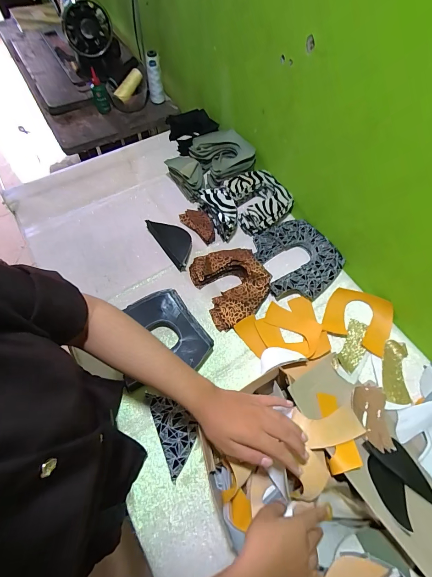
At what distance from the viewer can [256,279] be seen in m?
0.64

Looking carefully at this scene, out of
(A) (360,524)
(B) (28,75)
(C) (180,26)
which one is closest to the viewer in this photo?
(A) (360,524)

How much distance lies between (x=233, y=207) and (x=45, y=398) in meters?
0.54

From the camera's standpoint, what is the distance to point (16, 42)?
1.14m

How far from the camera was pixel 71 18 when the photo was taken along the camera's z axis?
89.0 cm

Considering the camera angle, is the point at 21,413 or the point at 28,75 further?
the point at 28,75

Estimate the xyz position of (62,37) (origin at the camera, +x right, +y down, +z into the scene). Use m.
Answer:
(-0.587, -0.954, 1.143)

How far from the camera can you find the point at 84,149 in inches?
37.15

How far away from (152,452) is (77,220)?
0.57 metres

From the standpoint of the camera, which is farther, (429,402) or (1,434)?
(429,402)

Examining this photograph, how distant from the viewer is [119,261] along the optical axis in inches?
27.68

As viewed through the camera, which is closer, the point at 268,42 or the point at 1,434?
the point at 1,434

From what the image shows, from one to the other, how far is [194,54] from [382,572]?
1.25 m

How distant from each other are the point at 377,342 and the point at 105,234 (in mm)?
664

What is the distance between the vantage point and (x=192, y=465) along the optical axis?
512mm

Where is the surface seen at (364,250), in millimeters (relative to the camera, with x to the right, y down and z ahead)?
(335, -86, 676)

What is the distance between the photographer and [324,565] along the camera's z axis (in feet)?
1.37

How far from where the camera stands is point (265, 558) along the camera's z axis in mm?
340

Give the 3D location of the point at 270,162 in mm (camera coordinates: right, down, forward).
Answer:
(142, -324, 774)

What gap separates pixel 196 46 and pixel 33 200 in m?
0.65

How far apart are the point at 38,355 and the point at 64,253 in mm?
524

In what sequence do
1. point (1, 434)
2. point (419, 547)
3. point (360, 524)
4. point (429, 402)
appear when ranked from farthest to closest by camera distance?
point (429, 402) → point (360, 524) → point (419, 547) → point (1, 434)

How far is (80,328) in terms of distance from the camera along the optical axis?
36.8cm
